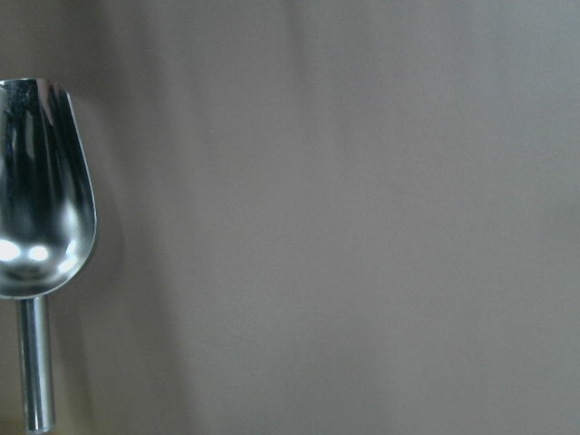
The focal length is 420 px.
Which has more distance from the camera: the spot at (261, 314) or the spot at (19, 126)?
The spot at (261, 314)
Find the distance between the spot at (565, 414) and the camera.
38.7 centimetres
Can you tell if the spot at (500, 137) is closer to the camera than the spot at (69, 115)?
No
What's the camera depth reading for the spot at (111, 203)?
31.0 centimetres
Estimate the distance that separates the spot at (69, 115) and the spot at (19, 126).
3.0 centimetres
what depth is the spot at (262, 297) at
33.6 centimetres
